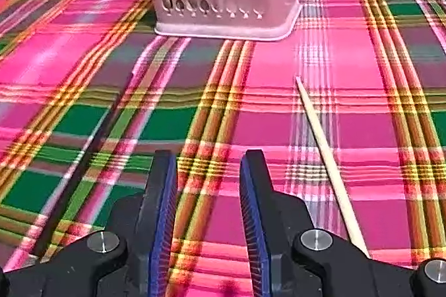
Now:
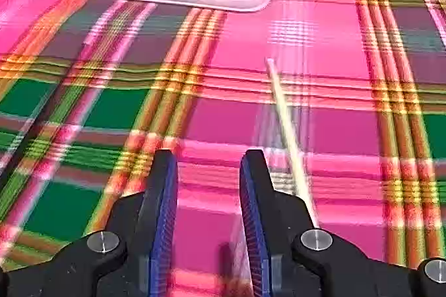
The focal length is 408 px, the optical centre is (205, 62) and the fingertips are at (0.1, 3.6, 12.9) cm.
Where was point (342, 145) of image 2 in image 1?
[365, 141]
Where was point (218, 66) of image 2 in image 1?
[252, 85]
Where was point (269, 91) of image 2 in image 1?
[299, 103]
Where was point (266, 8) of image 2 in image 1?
[289, 37]
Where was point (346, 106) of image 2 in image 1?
[365, 110]
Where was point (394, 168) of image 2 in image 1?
[410, 155]
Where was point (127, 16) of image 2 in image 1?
[167, 49]
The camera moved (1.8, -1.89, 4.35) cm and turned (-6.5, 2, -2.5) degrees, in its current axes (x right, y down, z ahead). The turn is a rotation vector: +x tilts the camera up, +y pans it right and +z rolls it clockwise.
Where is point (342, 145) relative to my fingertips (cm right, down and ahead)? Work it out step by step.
Same point in image 1: (365, 141)
Lens distortion: noticeable, but triangulation still works here
Without the rotation = (365, 141) rotated by (6.5, -2, 2.5) degrees = (344, 99)
Parallax in y = 99 - 145 = -46 px
Pixels from centre = 99 - 62 = 37 px
Depth = (focal length * move down - pixels from centre * move ahead) / parallax = (408 * (-1.89) - 37 * 4.35) / (-46) = (-771.12 - 160.95) / (-46) = -932.07 / (-46) = 20.3 cm
Right of the camera: about 7.2 cm
Down from the camera: about 4.4 cm
From the fingertips = (right, down, depth) - fingertips = (7.2, 4.4, 20.3) - (0.1, 3.6, 12.9) = (7.1, 0.8, 7.4) cm
Between the fingers? no
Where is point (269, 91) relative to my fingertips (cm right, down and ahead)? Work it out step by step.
Same point in image 1: (299, 103)
Lens distortion: small
Without the rotation = (299, 103) rotated by (6.5, -2, 2.5) degrees = (283, 60)
Parallax in y = 60 - 91 = -31 px
Pixels from centre = 60 - 62 = -2 px
Depth = (focal length * move down - pixels from centre * move ahead) / parallax = (408 * (-1.89) - (-2) * 4.35) / (-31) = (-771.12 - (-8.7)) / (-31) = -762.42 / (-31) = 24.6 cm
Right of the camera = (x - centre x) * depth / focal length = (269 - 205) * 24.6 / 408 = 3.9 cm
Down from the camera = (y - centre y) * depth / focal length = (91 - 62) * 24.6 / 408 = 1.7 cm
From the fingertips = (right, down, depth) - fingertips = (3.9, 1.7, 24.6) - (0.1, 3.6, 12.9) = (3.8, -1.9, 11.7) cm
Between the fingers? no
